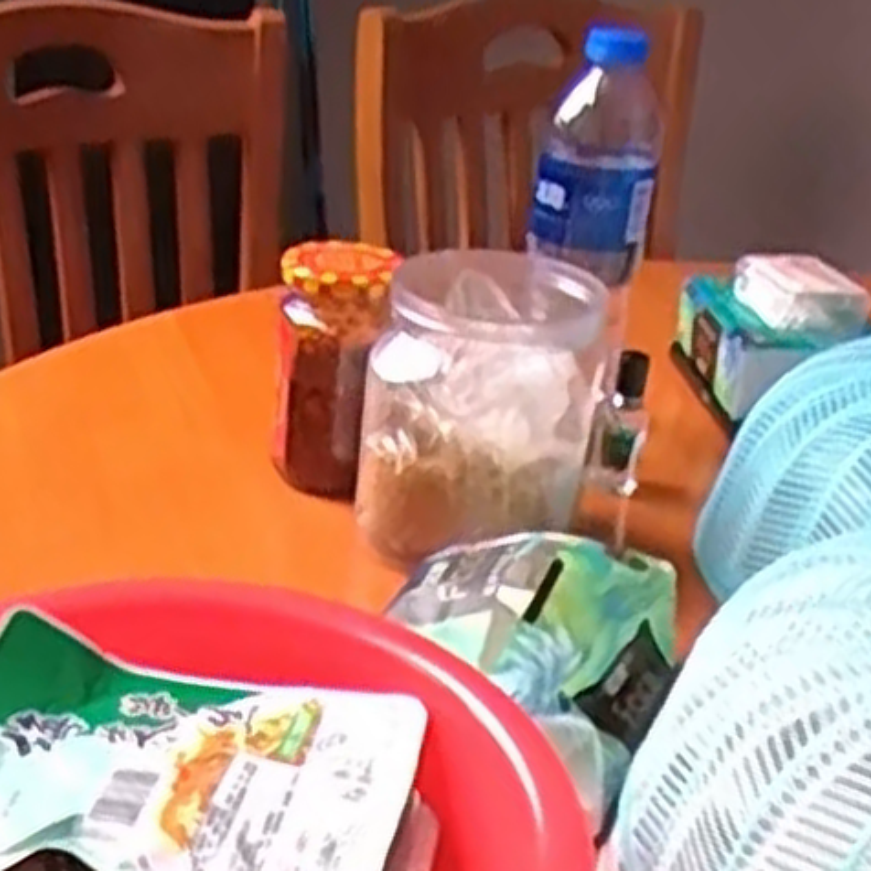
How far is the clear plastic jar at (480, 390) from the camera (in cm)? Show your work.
Endpoints: (419, 254), (417, 565)
Real size ≈ 15.2 cm
Size in the image = √((419 − 417)² + (565 − 254)²) = 311 px
Focal length ≈ 1330 px
Depth = focal length × real size ÷ size in the image = 1330 × 15.2 ÷ 311 = 65.0 cm
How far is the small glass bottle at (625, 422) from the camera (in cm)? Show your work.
Endpoints: (632, 349), (614, 493)
Real size ≈ 7.8 cm
Size in the image = √((632 − 614)² + (493 − 349)²) = 145 px
Depth = focal length × real size ÷ size in the image = 1330 × 7.8 ÷ 145 = 71.5 cm
